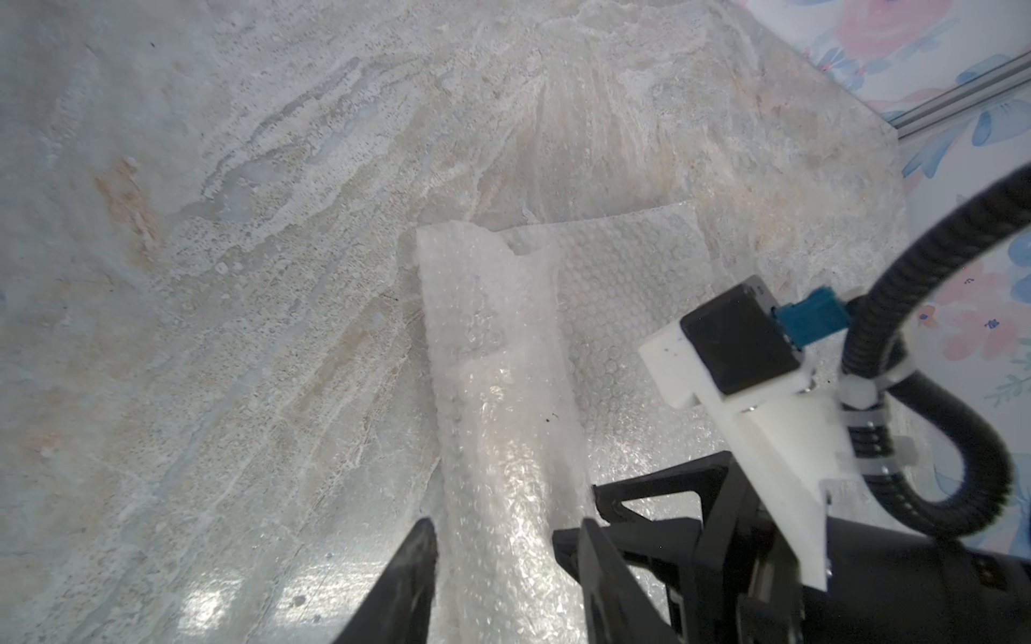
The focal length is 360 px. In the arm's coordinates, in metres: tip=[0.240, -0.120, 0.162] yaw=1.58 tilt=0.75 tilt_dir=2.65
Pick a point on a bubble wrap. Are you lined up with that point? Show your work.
Bubble wrap: at (614, 262)
Going straight down, the gripper lands at: (411, 450)
Gap right in the image ≈ 0.166 m
Gap up in the image ≈ 0.138 m
Image right, in the arm's axes = (cos(yaw), sin(yaw)) = (cos(1.58), sin(1.58)) = (-0.009, 1.000)
Image up, in the arm's axes = (-sin(yaw), cos(yaw)) = (-1.000, -0.009)
Move = gap right × image right + gap up × image up = 0.166 × (-0.009, 1.000) + 0.138 × (-1.000, -0.009) = (-0.139, 0.165) m
Goal = tip + move = (0.240, -0.120) + (-0.139, 0.165) = (0.101, 0.045) m
Length of the move = √((-0.139)² + 0.165²) = 0.216 m
Lined up (within 0.02 m)? 0.216 ≥ 0.02, so no
